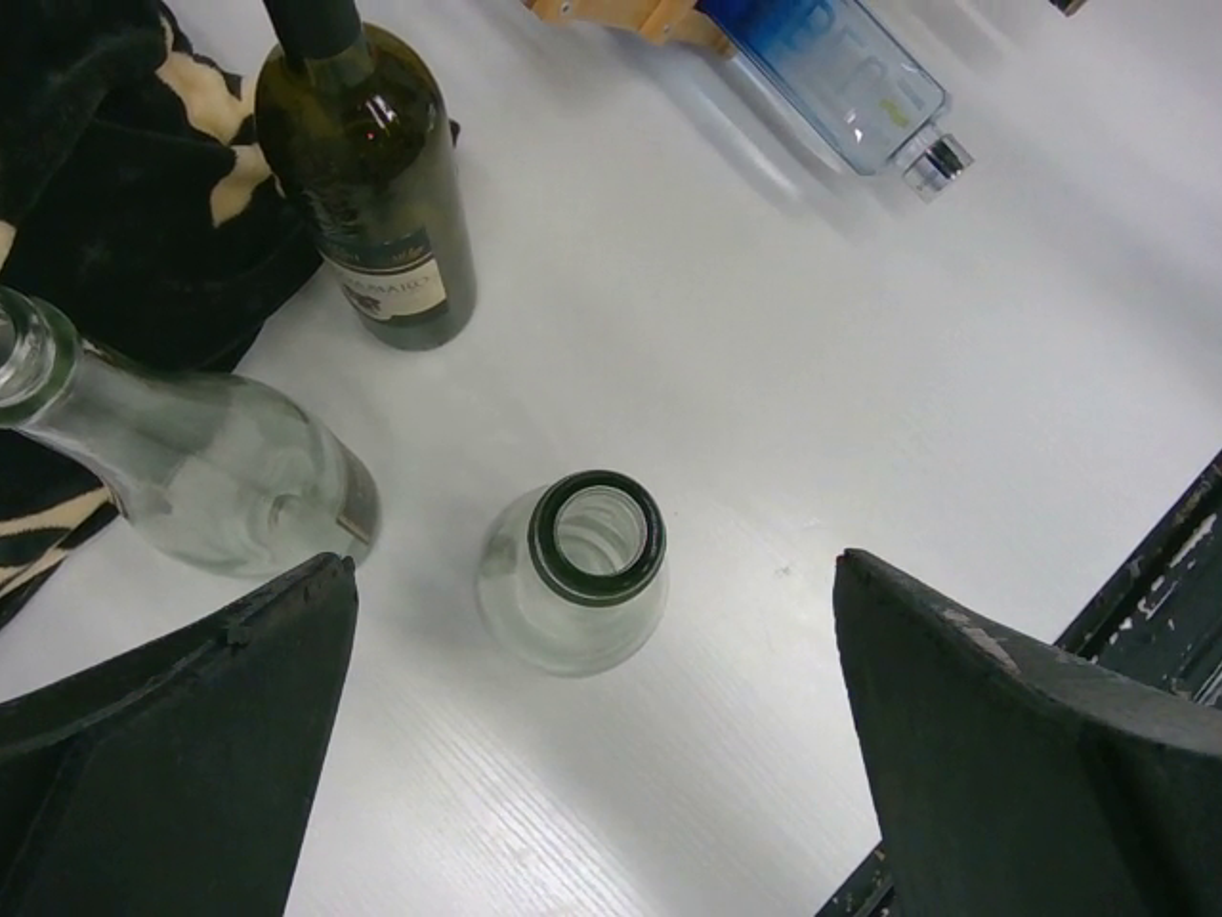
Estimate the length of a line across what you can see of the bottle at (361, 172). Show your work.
True size ≈ 6.9 cm
Edges: (280, 186), (451, 157)
Size in pixels = √((451 - 280)² + (186 - 157)²) = 173 px
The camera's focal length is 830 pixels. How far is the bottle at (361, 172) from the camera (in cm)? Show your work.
Distance from the camera = focal length · true size / size in pixels = 830 · 6.9 / 173 = 33.1 cm
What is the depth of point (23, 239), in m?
0.310
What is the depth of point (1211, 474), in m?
0.520
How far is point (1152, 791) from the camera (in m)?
0.063
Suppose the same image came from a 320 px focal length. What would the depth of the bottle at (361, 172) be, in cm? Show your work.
Distance from the camera = focal length · true size / size in pixels = 320 · 6.9 / 173 = 12.8 cm
